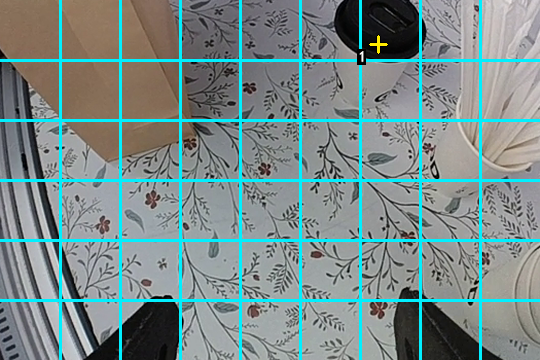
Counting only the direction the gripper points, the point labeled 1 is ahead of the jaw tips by 231 millimeters.
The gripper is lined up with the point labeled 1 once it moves 85 millimeters right and 35 millimeters up.
